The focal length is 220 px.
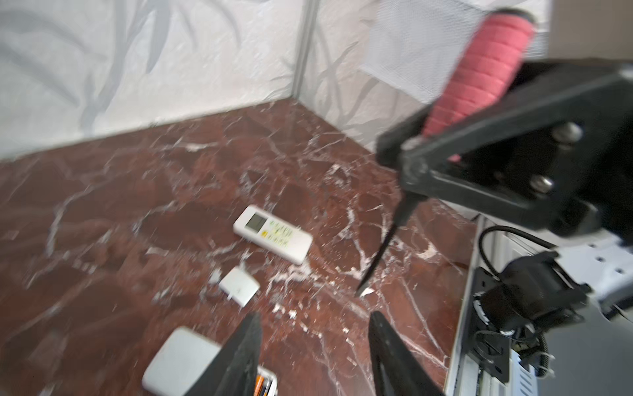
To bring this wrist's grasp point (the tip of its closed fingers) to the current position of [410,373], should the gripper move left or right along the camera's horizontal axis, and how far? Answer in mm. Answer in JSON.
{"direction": "right", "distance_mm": 27}

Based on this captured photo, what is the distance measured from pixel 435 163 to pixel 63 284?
41.4 centimetres

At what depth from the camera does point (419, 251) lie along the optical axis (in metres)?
0.48

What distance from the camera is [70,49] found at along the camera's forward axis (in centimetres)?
37.5

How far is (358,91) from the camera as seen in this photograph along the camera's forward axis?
28.38 inches

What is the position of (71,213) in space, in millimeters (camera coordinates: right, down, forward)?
(-361, 22, 327)

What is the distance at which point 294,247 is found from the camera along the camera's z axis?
37.8 centimetres

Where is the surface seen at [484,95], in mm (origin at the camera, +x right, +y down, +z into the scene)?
(71, -40, 93)

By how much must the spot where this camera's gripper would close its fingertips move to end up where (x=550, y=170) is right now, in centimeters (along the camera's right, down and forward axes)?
(10.2, -6.2, 0.1)

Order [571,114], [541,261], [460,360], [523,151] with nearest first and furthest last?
[571,114] → [523,151] → [541,261] → [460,360]

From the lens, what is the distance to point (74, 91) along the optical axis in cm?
40.6

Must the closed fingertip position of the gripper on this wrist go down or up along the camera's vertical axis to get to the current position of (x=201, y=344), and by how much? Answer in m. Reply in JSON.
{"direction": "down", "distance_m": 0.108}

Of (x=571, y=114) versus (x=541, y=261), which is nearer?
(x=571, y=114)

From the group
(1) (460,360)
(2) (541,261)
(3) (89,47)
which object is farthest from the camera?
(3) (89,47)

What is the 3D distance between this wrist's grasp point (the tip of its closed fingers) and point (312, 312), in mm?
262

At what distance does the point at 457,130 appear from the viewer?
92 mm

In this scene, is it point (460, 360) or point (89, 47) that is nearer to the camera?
point (460, 360)

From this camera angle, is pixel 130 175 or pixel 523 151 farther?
pixel 130 175

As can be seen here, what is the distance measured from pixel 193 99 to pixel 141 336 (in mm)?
522

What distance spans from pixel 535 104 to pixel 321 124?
686mm

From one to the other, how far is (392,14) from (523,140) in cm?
62.2

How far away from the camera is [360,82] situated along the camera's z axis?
70.4 cm

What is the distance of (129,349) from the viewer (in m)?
0.25

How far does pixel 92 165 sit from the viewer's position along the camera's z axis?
389 mm

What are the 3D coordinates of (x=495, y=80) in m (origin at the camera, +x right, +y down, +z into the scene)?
(0.074, -0.045, 0.091)

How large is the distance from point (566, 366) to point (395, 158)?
567 millimetres

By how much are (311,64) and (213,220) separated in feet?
2.09
